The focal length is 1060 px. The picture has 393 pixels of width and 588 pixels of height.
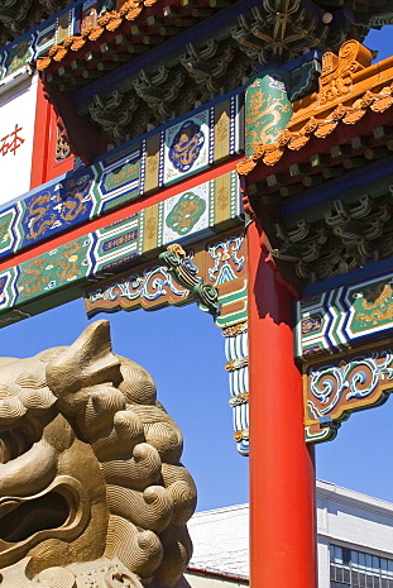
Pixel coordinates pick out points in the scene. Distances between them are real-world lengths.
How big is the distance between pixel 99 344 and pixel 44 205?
5480mm

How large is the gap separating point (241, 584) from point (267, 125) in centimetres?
1243

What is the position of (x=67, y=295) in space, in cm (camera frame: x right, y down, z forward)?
(-97, 1, 795)

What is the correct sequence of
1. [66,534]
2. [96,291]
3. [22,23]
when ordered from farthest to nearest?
1. [22,23]
2. [96,291]
3. [66,534]

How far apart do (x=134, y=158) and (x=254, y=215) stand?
159 centimetres

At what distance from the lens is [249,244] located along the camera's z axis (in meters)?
6.81

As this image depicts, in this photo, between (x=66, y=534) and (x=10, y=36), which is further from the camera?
(x=10, y=36)

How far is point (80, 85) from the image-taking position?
26.5ft

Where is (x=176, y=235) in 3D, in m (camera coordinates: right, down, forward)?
(-0.14, -0.39, 7.26)

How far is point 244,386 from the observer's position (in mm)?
6479

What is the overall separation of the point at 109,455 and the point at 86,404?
165 millimetres

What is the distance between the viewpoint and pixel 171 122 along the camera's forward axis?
25.5ft

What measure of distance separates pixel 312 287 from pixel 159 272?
1241mm

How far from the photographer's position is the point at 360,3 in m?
7.25

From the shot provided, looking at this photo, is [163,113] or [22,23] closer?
[163,113]

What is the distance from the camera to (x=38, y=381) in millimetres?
3046

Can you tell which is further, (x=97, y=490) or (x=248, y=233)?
(x=248, y=233)

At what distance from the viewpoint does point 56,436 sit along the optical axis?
117 inches

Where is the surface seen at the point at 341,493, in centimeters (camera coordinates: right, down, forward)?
(283, 389, 2060)

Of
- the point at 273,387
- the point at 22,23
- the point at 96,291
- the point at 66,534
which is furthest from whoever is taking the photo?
the point at 22,23

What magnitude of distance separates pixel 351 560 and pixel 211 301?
48.8 feet

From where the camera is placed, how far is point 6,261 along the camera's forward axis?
8.59 metres

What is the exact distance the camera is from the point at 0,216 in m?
8.84
